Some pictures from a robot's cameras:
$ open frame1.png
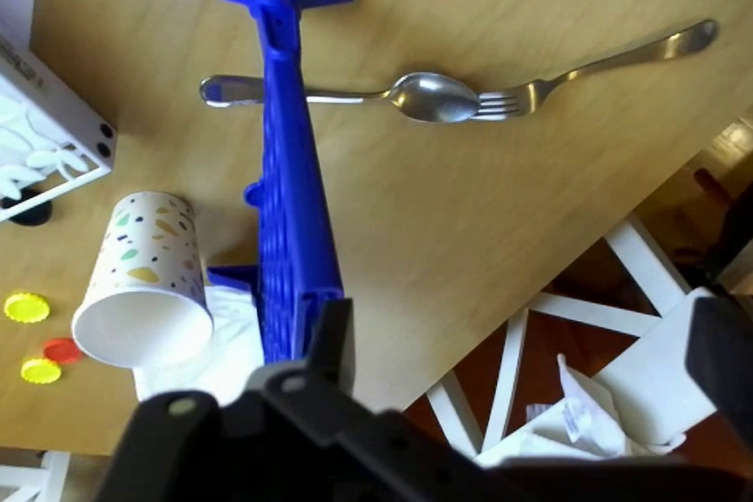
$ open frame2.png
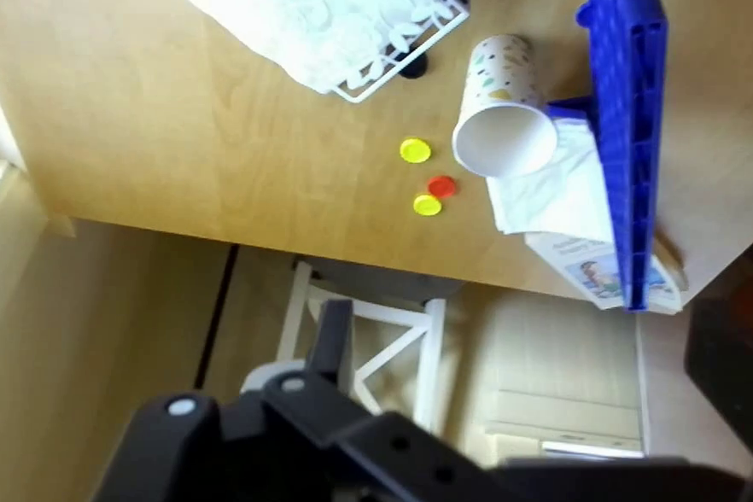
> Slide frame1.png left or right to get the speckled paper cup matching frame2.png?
right
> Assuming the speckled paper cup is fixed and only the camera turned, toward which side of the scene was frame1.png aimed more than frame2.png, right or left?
right
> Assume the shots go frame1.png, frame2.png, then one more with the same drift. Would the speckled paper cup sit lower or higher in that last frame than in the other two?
higher
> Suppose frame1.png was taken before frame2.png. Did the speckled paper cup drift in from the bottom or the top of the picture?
the bottom
